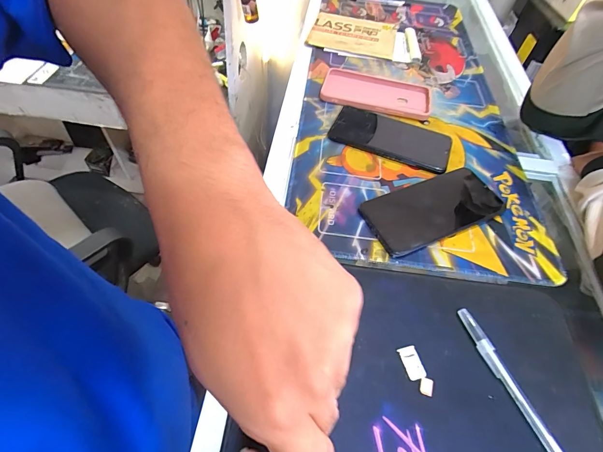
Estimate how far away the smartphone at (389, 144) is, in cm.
44.6
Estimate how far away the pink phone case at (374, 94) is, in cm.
50.8
